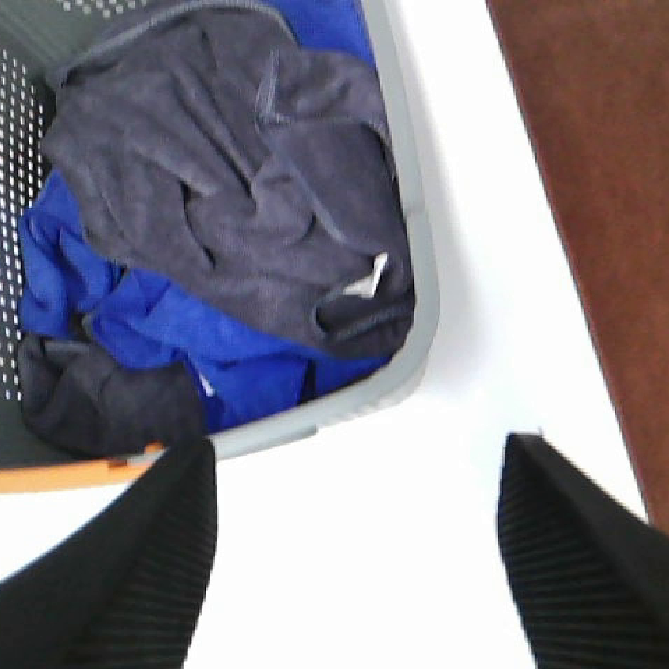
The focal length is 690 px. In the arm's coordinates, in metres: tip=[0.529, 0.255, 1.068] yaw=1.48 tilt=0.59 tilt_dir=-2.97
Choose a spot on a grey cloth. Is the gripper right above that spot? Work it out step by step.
Grey cloth: pixel (220, 149)
Spot straight below the gripper: (430, 457)
Error right in the picture ≈ -0.122 m
Error up in the picture ≈ 0.182 m
Picture right, in the arm's axes = (cos(yaw), sin(yaw)) = (cos(1.48), sin(1.48)) = (0.091, 0.996)
Picture up, in the arm's axes = (-sin(yaw), cos(yaw)) = (-0.996, 0.091)
Move = error right × picture right + error up × picture up = -0.122 × (0.091, 0.996) + 0.182 × (-0.996, 0.091) = (-0.192, -0.105) m
Goal = tip + move = (0.529, 0.255) + (-0.192, -0.105) = (0.337, 0.150) m
Distance to move = √((-0.192)² + (-0.105)²) = 0.219 m
Lined up (within 0.02 m)? 0.219 ≥ 0.02, so no
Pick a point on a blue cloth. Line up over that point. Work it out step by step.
Blue cloth: pixel (149, 324)
Spot straight below the gripper: (430, 457)
Error right in the picture ≈ -0.166 m
Error up in the picture ≈ 0.077 m
Picture right, in the arm's axes = (cos(yaw), sin(yaw)) = (cos(1.48), sin(1.48)) = (0.091, 0.996)
Picture up, in the arm's axes = (-sin(yaw), cos(yaw)) = (-0.996, 0.091)
Move = error right × picture right + error up × picture up = -0.166 × (0.091, 0.996) + 0.077 × (-0.996, 0.091) = (-0.092, -0.158) m
Goal = tip + move = (0.529, 0.255) + (-0.092, -0.158) = (0.437, 0.097) m
Distance to move = √((-0.092)² + (-0.158)²) = 0.183 m
Already lined up (within 0.02 m)? 0.183 ≥ 0.02, so no
